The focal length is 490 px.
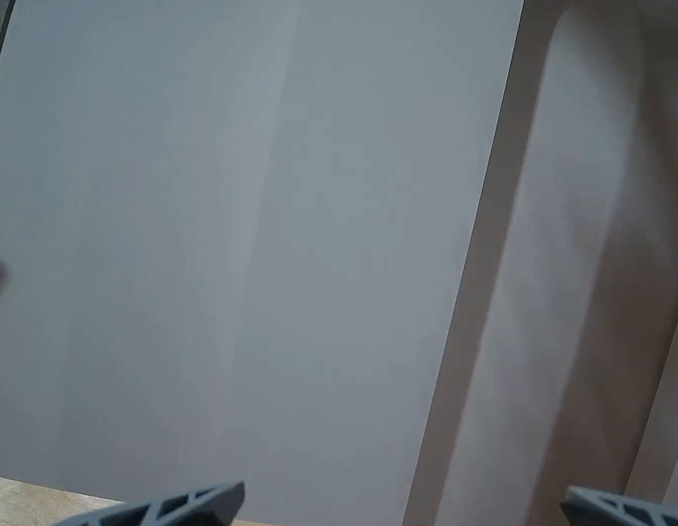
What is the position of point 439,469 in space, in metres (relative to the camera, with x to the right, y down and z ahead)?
(0.298, 0.621, 1.397)

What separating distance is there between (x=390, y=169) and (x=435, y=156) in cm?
11.2

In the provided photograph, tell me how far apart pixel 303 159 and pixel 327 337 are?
410 millimetres

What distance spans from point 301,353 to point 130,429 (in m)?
0.578

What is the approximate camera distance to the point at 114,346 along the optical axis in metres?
1.334

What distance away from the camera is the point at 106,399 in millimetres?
1338

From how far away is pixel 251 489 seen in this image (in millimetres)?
1182

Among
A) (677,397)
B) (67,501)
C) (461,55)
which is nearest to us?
(67,501)

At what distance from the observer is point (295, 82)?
1.149 meters

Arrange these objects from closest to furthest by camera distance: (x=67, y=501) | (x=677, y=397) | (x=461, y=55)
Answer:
(x=67, y=501) → (x=461, y=55) → (x=677, y=397)

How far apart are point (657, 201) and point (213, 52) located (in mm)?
1323

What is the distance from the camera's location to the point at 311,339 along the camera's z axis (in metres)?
1.170

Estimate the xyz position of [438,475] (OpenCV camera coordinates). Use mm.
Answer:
(294, 641, 1398)

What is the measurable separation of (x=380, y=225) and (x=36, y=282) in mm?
926

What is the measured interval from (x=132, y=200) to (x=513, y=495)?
1.408m

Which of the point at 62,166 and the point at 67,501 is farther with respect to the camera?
the point at 62,166

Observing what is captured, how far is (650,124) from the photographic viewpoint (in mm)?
1377

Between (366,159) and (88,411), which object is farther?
(88,411)

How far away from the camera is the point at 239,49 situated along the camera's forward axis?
1314 mm

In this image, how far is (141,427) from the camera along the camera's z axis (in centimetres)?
134.3

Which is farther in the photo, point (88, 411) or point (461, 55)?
point (88, 411)

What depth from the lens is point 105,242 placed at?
1.324 meters

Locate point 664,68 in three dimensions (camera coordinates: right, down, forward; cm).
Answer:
(96.2, -61.8, 137.2)
